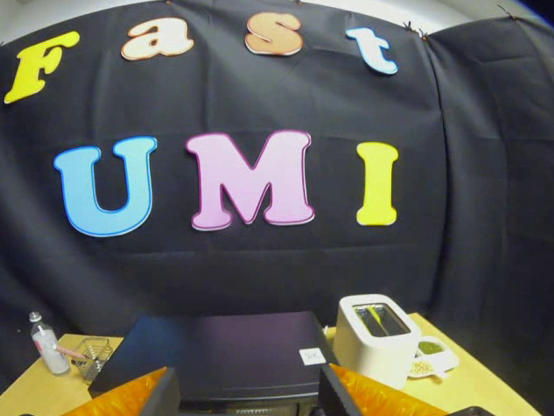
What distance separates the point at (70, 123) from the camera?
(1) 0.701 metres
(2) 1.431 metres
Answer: 1
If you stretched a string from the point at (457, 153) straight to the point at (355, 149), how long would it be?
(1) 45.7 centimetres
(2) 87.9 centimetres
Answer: 1
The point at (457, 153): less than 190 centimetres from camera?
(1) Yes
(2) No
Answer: 1
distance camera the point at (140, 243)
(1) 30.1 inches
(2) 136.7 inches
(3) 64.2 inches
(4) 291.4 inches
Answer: 1
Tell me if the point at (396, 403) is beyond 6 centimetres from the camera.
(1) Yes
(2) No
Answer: 1
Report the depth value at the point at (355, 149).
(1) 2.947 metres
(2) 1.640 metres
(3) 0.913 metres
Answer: 3
